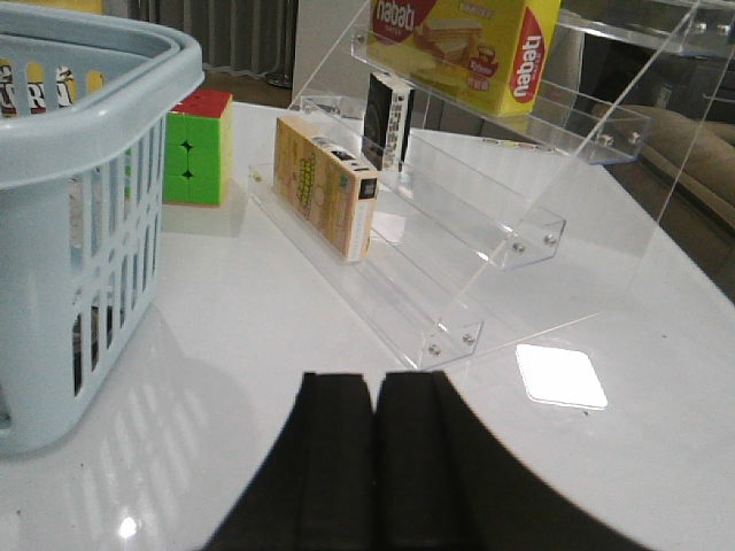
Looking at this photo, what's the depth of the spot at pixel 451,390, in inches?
4.1
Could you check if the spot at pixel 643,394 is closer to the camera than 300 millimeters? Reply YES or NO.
NO
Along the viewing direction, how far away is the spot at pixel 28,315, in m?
0.240
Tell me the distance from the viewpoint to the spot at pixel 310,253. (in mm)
505
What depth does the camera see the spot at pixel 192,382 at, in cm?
35.4
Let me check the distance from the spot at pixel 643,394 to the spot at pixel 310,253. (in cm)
28.5
